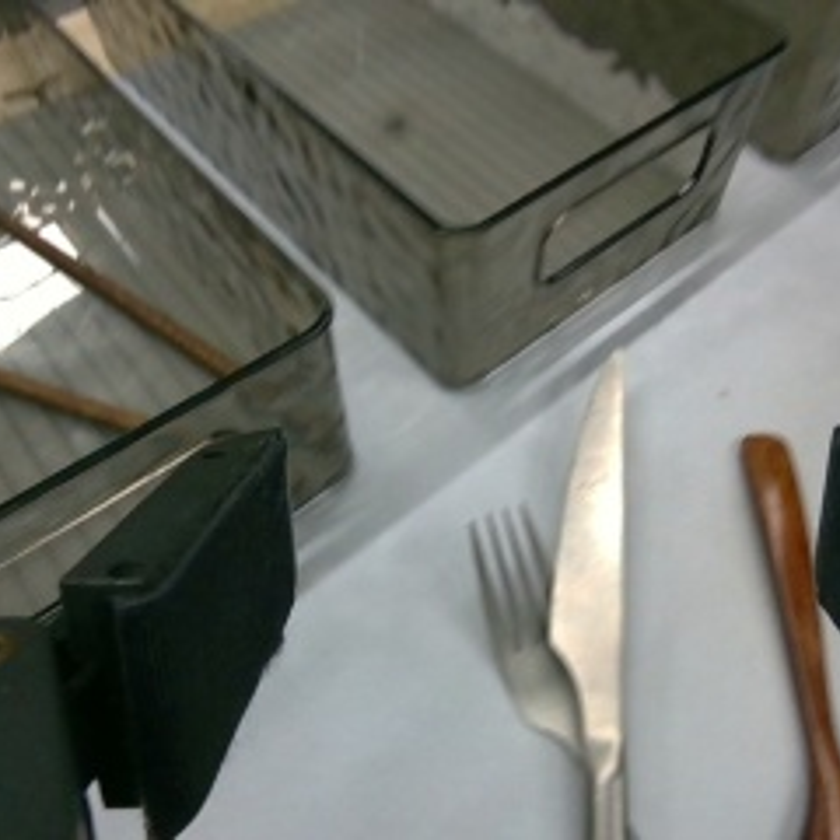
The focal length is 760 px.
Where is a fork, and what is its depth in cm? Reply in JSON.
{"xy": [516, 572], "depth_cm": 23.2}
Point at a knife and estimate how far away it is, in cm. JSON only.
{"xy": [586, 614], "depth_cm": 21.2}
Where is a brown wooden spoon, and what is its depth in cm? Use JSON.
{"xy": [782, 512], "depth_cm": 23.6}
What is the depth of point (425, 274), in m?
0.224
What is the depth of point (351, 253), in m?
0.259
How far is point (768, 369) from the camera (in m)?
0.278
